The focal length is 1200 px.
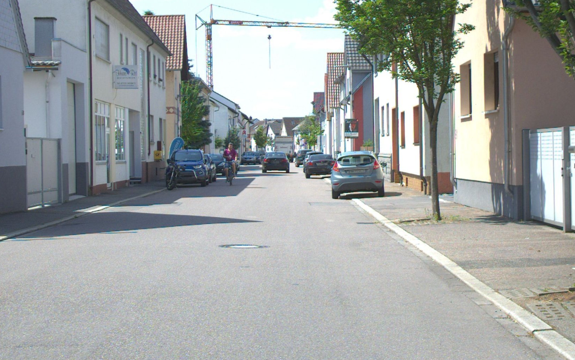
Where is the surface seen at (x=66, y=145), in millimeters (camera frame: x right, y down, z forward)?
(-6411, -984, 34868)

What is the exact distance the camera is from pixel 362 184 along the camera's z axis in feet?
123

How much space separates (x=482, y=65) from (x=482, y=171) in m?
2.51

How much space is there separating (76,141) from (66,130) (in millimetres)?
637

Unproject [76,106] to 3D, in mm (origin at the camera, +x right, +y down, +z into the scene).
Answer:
(-6315, -2167, 35939)

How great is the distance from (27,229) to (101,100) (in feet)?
58.2

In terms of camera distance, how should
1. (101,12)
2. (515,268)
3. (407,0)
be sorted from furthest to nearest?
(101,12), (407,0), (515,268)

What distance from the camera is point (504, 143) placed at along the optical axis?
84.1 ft

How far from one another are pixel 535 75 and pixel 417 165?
20457mm

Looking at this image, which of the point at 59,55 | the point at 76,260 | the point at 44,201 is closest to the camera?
the point at 76,260

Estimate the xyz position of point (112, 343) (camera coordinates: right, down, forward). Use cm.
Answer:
(-136, 127, 942)

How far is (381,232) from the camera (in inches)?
905

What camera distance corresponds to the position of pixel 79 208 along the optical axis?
32513 mm

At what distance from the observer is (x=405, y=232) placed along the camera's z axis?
73.1 ft

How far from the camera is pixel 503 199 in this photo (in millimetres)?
26064

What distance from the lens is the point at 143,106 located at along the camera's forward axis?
52629 mm

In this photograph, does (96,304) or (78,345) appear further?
(96,304)

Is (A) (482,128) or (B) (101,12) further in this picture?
(B) (101,12)

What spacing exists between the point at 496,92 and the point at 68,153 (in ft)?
45.7

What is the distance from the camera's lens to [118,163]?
149 ft

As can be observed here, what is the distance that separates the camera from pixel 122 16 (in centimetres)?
4622

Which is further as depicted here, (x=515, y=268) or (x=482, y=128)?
(x=482, y=128)

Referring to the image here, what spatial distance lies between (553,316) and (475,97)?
19995 mm
